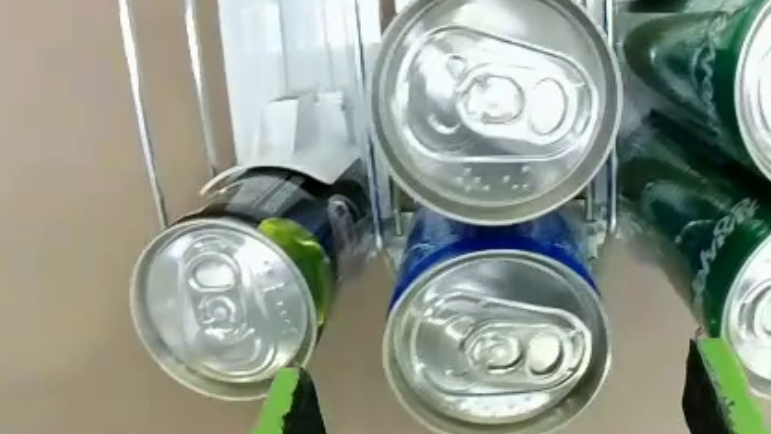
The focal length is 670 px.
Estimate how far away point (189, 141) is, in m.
0.281
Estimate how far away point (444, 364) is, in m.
0.147
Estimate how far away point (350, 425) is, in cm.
31.5
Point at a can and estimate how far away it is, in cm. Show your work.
Pixel: (496, 85)
Edges: (372, 98), (620, 98)
Apparent size = 620 - 372 = 248 px
Actual size ≈ 4.9 cm
Distance = focal length × actual size / apparent size = 670 × 4.9 / 248 = 13.2 cm
